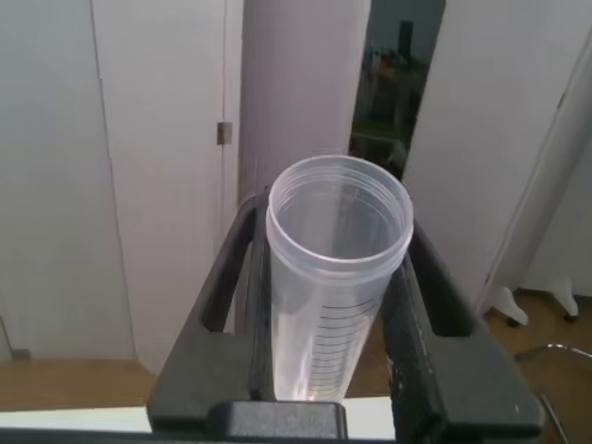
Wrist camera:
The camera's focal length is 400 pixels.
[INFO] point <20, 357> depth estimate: 131 centimeters.
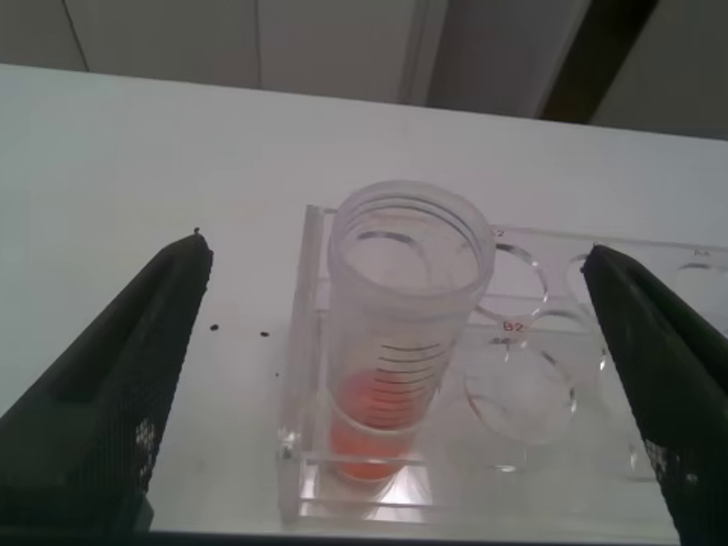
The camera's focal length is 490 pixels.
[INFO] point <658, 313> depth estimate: 10 centimeters.
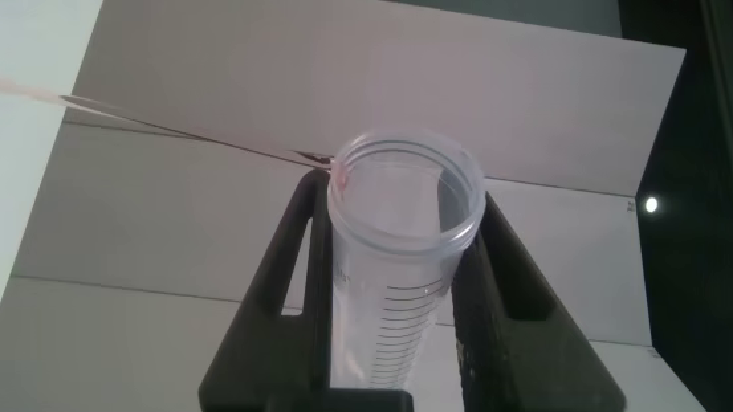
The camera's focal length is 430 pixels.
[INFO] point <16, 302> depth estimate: 88 centimeters.
